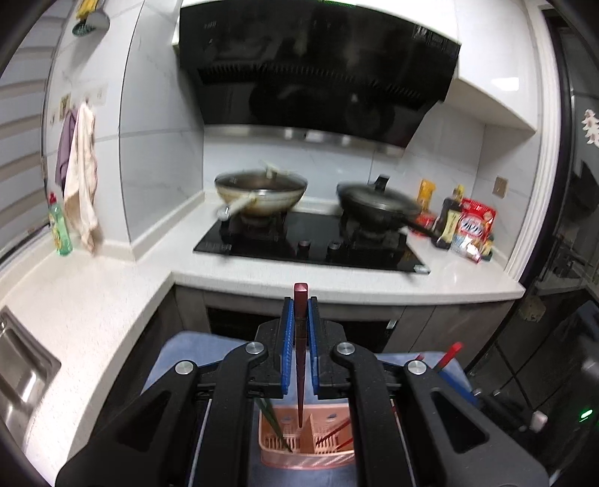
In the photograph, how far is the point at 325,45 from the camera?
48.5cm

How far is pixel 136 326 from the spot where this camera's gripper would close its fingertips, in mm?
444

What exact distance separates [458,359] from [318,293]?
34.10 inches

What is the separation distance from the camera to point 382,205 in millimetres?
668

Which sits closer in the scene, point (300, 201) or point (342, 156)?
point (342, 156)

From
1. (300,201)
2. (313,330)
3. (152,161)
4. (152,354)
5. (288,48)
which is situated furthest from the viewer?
(300,201)

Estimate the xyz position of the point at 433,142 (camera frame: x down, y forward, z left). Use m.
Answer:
(-0.499, 0.926, -0.661)

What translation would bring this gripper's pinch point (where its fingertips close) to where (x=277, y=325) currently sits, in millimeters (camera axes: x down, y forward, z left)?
(2, -33, 10)

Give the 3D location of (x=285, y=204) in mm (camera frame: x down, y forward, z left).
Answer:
(-120, 710, 46)

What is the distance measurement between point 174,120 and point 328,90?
0.56 m

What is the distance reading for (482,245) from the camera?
2.547 feet

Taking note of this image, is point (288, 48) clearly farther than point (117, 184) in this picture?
Yes

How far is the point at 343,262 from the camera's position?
0.68 m

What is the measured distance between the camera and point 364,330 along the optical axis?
66.3cm

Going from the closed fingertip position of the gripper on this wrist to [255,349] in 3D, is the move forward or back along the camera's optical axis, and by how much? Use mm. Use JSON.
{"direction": "back", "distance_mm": 53}

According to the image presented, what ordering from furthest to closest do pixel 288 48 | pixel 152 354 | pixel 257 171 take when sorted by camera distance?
pixel 257 171, pixel 288 48, pixel 152 354

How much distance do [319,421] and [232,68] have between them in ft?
3.11

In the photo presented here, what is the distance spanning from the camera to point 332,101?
74.4 cm

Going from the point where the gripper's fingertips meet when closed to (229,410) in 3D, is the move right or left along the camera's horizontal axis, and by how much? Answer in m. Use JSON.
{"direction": "left", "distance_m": 0.019}

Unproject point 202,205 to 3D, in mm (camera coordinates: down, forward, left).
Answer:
(-175, 989, 452)

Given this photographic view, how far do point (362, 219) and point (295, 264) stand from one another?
0.27 metres

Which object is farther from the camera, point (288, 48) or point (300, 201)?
point (300, 201)

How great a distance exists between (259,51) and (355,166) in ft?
2.15

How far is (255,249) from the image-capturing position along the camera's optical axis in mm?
689

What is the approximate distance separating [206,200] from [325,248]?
662 millimetres

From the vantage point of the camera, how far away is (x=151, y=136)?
532 mm

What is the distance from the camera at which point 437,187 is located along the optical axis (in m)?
1.03
